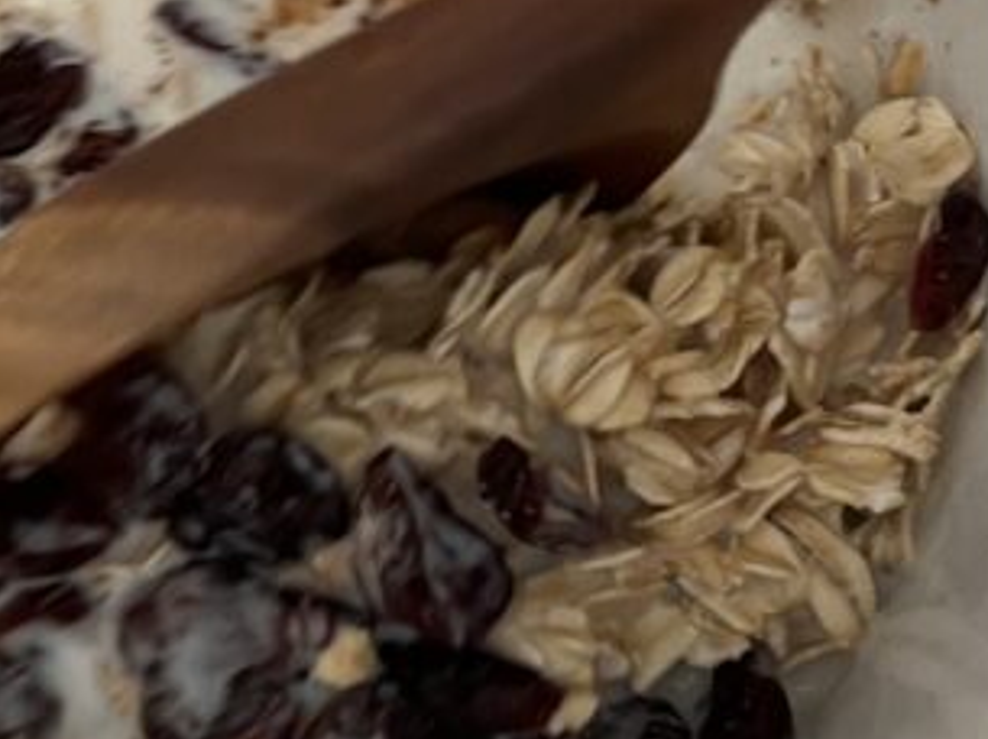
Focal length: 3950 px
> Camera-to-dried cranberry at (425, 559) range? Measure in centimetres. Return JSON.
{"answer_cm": 23.6}
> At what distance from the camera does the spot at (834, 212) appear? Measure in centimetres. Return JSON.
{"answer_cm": 25.0}
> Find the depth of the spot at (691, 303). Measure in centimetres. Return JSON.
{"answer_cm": 24.1}
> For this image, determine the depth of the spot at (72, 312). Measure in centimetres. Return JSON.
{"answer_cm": 22.1}
